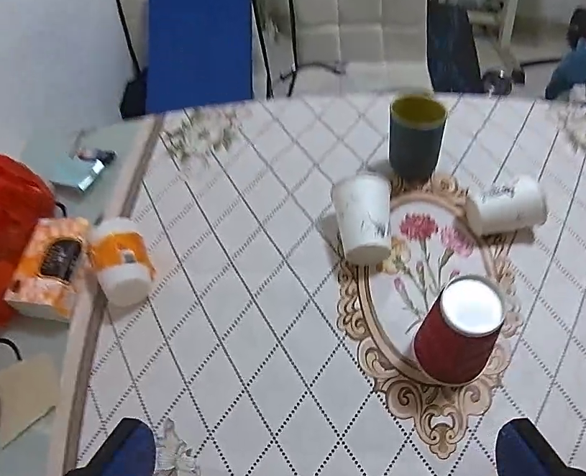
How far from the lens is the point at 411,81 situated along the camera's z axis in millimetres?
1306

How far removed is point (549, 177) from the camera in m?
0.583

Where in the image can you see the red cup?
(457, 343)

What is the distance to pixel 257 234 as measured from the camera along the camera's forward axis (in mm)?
580

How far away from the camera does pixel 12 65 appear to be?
752 mm

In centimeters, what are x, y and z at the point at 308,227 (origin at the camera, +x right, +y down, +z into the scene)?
(1.9, -1.4, 56.9)

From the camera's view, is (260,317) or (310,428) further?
(260,317)

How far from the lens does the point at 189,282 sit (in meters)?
0.554

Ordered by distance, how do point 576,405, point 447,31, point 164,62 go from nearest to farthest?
point 576,405 → point 164,62 → point 447,31

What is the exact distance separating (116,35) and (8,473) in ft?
3.856

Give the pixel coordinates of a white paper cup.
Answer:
(364,228)

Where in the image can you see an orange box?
[47, 267]

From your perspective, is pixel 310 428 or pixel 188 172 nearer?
pixel 310 428

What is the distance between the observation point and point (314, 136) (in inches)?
26.54

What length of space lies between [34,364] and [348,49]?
132.0 cm

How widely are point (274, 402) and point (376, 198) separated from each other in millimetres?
262

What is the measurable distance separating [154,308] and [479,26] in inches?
95.48

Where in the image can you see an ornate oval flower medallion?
[428,303]

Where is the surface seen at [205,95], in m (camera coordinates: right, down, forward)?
(-0.272, -0.444, 1.297)

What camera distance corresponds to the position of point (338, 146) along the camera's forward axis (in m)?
0.650

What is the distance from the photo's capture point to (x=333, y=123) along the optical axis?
685 millimetres
